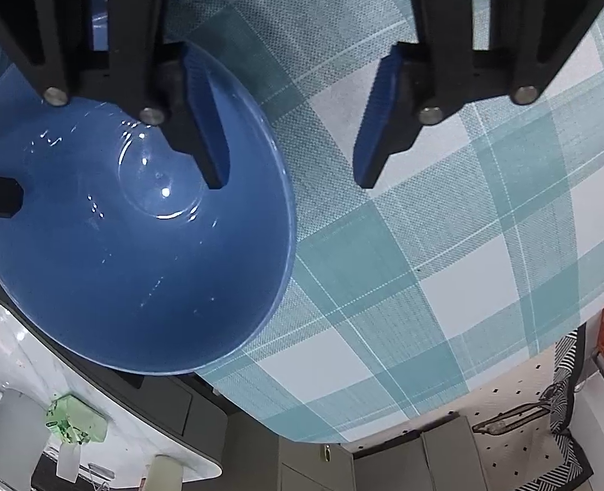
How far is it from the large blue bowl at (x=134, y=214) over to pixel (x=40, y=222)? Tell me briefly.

Around 61mm, point to point.

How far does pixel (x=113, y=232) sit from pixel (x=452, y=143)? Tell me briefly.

218mm or so.

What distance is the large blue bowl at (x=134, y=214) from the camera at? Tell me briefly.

185mm from the camera.

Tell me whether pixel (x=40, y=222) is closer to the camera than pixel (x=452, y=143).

Yes.

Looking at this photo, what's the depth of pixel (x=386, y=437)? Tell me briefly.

1139mm.

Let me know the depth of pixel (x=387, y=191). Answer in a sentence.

It's about 205mm away.

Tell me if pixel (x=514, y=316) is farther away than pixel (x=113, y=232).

Yes.

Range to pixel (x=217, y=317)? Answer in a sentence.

It's roughly 161mm from the lens.

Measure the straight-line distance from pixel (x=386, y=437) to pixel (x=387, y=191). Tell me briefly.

Close to 1256mm.

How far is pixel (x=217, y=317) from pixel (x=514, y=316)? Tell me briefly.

roughly 261mm

